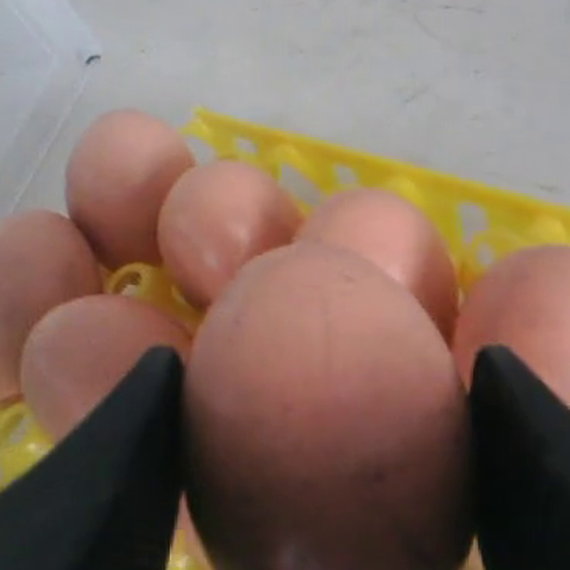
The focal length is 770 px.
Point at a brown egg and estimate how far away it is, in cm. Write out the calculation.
Position in the image: (326, 421)
Edges: (184, 422), (467, 422)
Size in pixels = 467 - 184 = 283 px
Physical size ≈ 3.8 cm
Depth = focal length × physical size / size in pixels = 770 × 3.8 / 283 = 10.3 cm
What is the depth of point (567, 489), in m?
0.080
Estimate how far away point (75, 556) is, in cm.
6.7
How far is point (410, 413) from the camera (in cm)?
9.9
